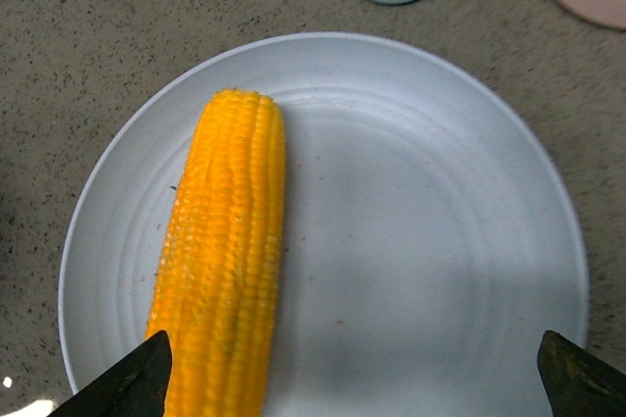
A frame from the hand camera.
Question: Am I to the right of the pink bowl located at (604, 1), meaning I should slide left? Answer yes or no.
Answer: no

Question: Between the plate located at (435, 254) and the corn, which lies closer to the gripper fingers?
Answer: the corn

Question: Compute the distance along the gripper's forward axis from the finger tips to the pink bowl. Round it.
Answer: about 6 inches

Question: On the wrist camera, does the arm need to shift up or down to be pointed dead at the pink bowl?
Answer: up

